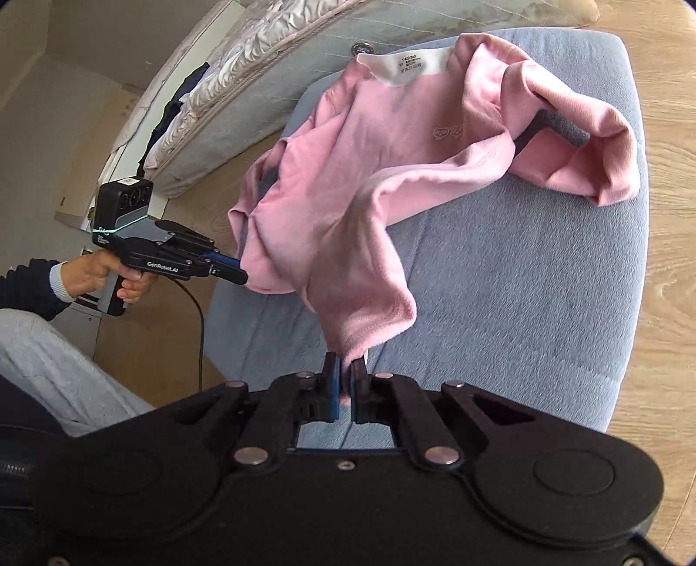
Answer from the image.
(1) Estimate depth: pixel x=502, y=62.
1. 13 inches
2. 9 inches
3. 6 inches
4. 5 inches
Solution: 2
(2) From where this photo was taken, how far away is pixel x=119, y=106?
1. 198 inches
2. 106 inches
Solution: 2
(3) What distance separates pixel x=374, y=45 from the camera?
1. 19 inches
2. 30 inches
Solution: 1
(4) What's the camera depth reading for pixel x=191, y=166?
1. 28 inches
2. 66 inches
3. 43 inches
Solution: 3
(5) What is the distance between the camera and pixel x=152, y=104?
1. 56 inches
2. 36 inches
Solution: 1
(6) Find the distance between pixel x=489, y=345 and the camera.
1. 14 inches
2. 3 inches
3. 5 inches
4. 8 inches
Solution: 4
